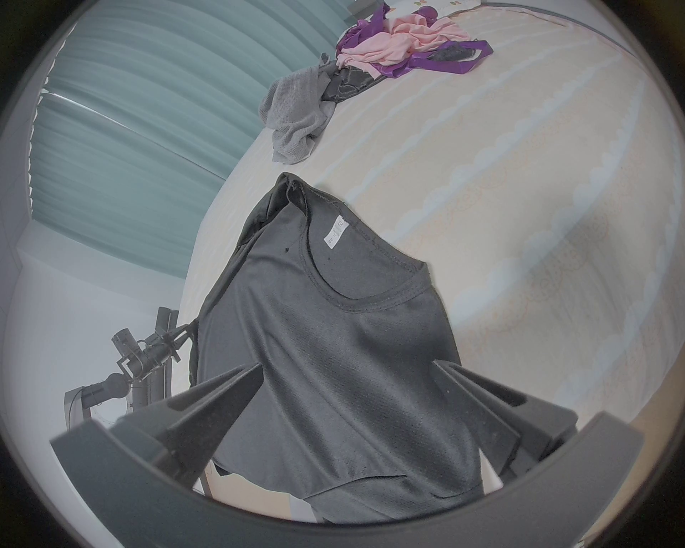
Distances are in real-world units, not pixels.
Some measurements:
The spot at pixel (208, 322) to the spot at pixel (422, 131), how far?
Answer: 51.8 centimeters
The spot at pixel (363, 293) to the spot at pixel (307, 250), how far?
Answer: 8.8 centimeters
The spot at pixel (346, 197) to the spot at pixel (469, 138), how far?
Answer: 13.5 centimeters
